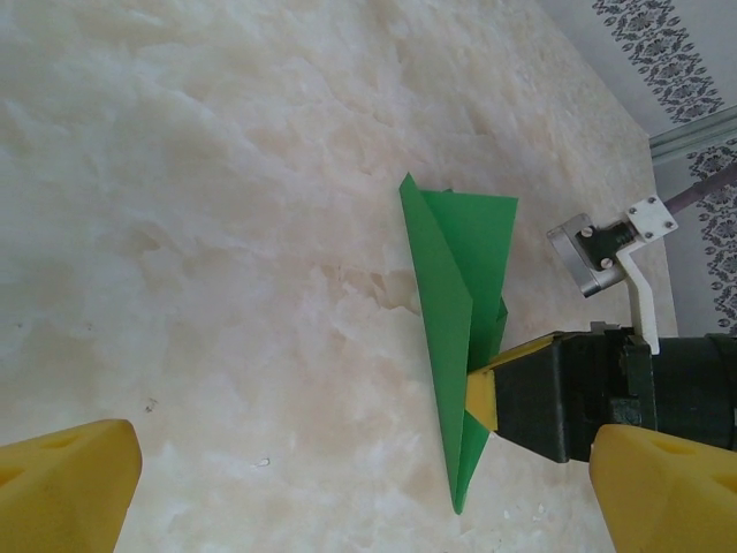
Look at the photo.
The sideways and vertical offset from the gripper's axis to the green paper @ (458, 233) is 0.06 meters to the right and 0.03 meters down.
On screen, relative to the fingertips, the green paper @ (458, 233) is higher.
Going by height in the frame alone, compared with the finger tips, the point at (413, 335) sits higher.
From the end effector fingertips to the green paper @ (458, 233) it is 0.22 meters.
